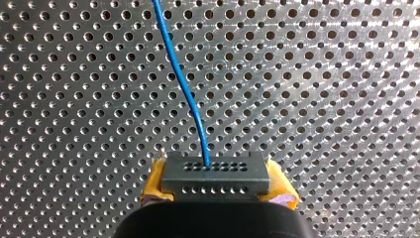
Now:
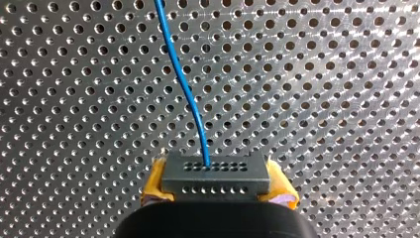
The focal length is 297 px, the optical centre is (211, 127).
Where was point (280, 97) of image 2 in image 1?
[279, 104]
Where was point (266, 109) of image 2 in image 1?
[266, 115]
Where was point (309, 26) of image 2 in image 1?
[307, 38]
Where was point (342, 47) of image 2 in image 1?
[338, 57]
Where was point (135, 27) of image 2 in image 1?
[142, 35]
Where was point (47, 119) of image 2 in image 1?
[54, 122]
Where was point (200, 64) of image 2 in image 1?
[203, 72]
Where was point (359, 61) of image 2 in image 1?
[354, 72]
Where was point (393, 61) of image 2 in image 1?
[386, 72]
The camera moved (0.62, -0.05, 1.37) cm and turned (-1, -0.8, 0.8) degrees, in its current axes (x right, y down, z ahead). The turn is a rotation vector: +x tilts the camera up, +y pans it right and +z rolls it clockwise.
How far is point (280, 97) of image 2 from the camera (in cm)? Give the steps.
Same point in image 1: (279, 104)
Lens distortion: small
Corrected for the turn = (279, 104) rotated by (1, 0.8, -0.8) degrees = (283, 98)
Disparity in x = 283 - 280 = 3 px, too small to triangulate
Depth ≈ 30.6 cm
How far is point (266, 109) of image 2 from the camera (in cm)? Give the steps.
Same point in image 1: (266, 115)
Lens distortion: small
Corrected for the turn = (266, 115) rotated by (1, 0.8, -0.8) degrees = (270, 109)
Disparity in x = 270 - 266 = 4 px, too small to triangulate
Depth ≈ 31.3 cm
